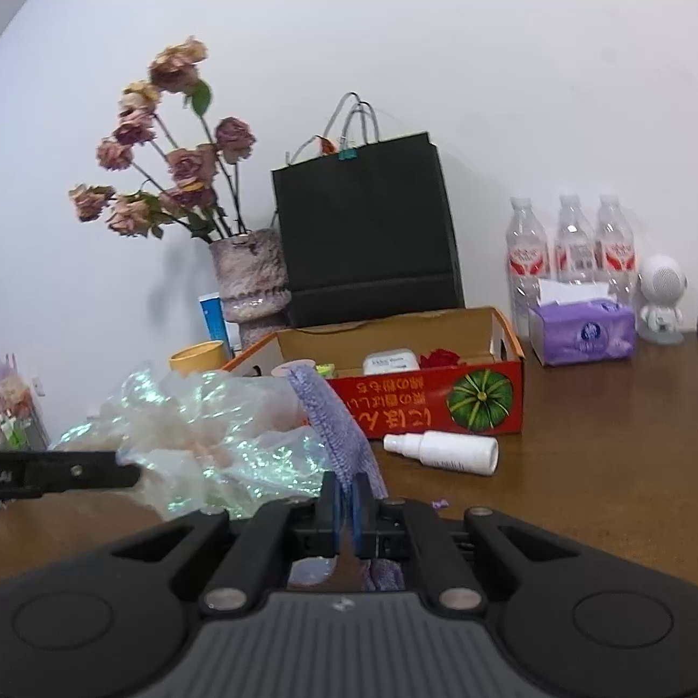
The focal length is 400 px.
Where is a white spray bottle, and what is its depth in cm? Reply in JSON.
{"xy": [443, 451], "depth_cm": 30.1}
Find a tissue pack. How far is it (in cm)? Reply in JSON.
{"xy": [581, 332], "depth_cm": 43.4}
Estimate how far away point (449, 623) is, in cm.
4.9
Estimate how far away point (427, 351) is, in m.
0.552
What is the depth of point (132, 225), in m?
0.525
